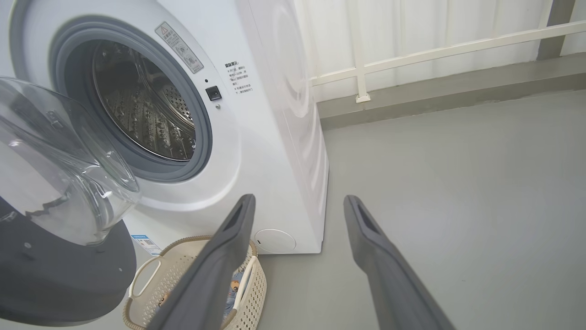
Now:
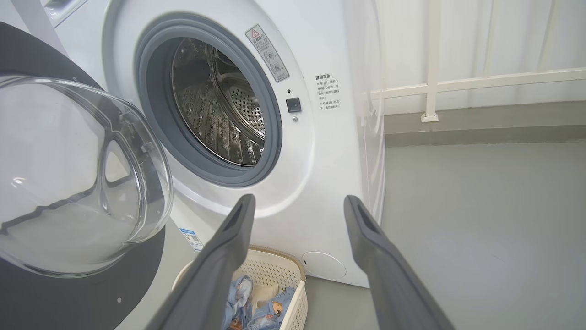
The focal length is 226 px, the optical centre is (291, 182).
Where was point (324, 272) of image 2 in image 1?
[278, 248]
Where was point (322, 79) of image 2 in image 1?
[231, 67]
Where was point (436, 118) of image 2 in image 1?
[368, 98]
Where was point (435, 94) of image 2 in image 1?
[364, 75]
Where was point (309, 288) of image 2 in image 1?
[266, 265]
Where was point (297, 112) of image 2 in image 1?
[218, 99]
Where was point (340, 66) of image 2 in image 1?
[243, 53]
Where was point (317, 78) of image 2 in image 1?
[226, 66]
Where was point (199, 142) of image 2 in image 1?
[136, 144]
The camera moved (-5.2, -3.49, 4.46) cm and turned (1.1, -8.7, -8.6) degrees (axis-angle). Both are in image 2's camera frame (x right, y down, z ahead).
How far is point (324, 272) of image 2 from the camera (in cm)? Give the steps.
Same point in image 1: (278, 248)
Lens distortion: small
Corrected for the turn = (278, 248) rotated by (-1.1, 8.7, 8.6) degrees = (302, 253)
Disparity in x = 302 − 324 = -22 px
Pixels from centre = 302 − 291 = 11 px
Depth = (focal length × move right − pixels from centre × move ahead) ÷ disparity = (226 × (-5.2) − 11 × 4.46) ÷ (-22) = (-1175.2 − 49.06) ÷ (-22) = -1224.26 ÷ (-22) = 55.6 cm
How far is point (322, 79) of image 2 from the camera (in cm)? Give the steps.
Same point in image 1: (231, 67)
Lens distortion: small
Corrected for the turn = (231, 67) rotated by (-1.1, 8.7, 8.6) degrees = (284, 70)
Disparity in x = 284 − 322 = -38 px
Pixels from centre = 284 − 291 = -7 px
Depth = (focal length × move right − pixels from centre × move ahead) ÷ disparity = (226 × (-5.2) − (-7) × 4.46) ÷ (-38) = (-1175.2 − (-31.22)) ÷ (-38) = -1143.98 ÷ (-38) = 30.1 cm
